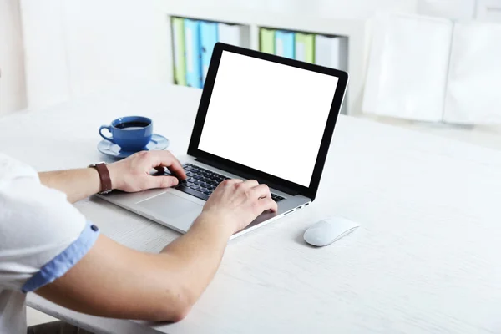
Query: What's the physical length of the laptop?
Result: 0.5 m
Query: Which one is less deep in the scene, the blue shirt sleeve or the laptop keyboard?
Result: The blue shirt sleeve
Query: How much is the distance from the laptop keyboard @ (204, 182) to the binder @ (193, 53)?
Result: 1.9 m
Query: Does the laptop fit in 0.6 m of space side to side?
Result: Yes
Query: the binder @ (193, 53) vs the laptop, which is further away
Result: The binder
